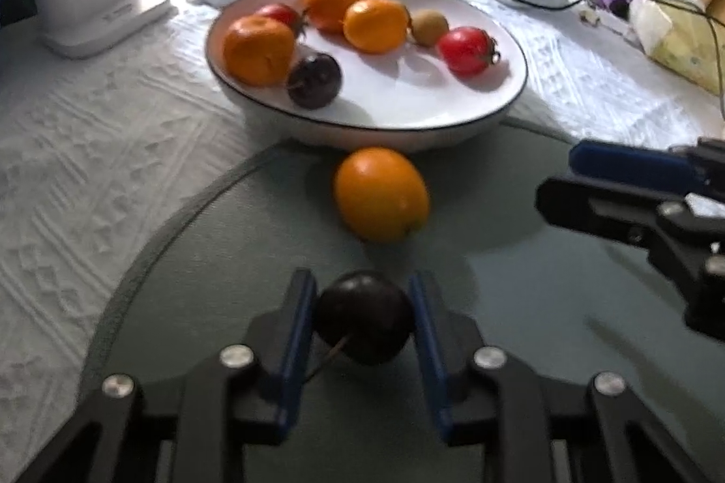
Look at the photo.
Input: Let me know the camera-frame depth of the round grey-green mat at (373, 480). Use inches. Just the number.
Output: 3.8
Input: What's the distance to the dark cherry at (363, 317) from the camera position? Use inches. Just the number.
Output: 4.2
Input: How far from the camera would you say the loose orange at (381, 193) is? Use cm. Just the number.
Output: 13.5
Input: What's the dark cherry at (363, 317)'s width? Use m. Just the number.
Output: 0.028
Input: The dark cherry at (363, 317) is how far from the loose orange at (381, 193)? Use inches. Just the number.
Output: 1.8
